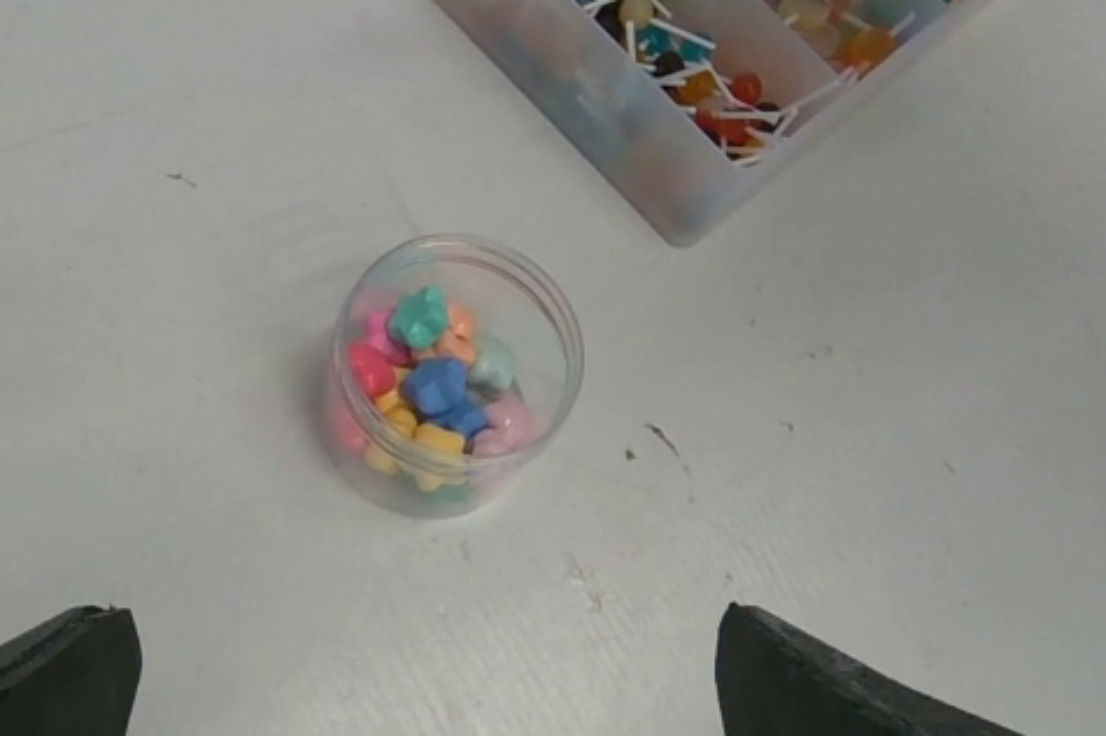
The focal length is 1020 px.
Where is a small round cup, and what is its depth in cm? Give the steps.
Position in the image: (427, 483)
Edges: (384, 503), (512, 249)
Apparent span = √((512 - 384)² + (503 - 249)²) = 284 px
Physical span ≈ 9.9 cm
Depth = focal length × physical span / apparent span = 1020 × 9.9 / 284 = 35.6 cm
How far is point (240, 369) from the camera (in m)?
0.378
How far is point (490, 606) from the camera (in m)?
0.368
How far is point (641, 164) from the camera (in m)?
0.410
